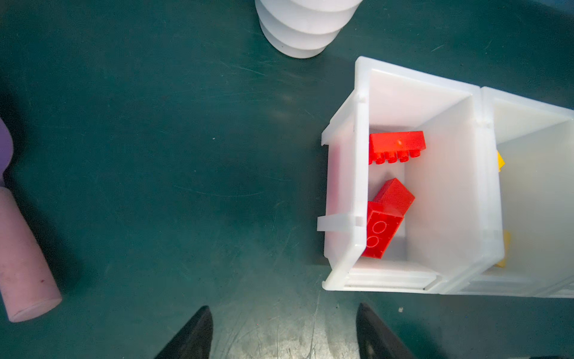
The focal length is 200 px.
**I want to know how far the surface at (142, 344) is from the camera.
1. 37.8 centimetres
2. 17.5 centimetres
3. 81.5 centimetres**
2.

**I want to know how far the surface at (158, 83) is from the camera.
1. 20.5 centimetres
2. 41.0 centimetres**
1.

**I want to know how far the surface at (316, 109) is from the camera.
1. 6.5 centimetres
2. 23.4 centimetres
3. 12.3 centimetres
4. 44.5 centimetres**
2.

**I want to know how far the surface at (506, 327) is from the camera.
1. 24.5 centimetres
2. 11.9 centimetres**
1.

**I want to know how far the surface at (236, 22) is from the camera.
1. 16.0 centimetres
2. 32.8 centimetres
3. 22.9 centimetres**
3.

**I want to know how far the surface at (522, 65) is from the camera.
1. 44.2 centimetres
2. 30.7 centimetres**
2.

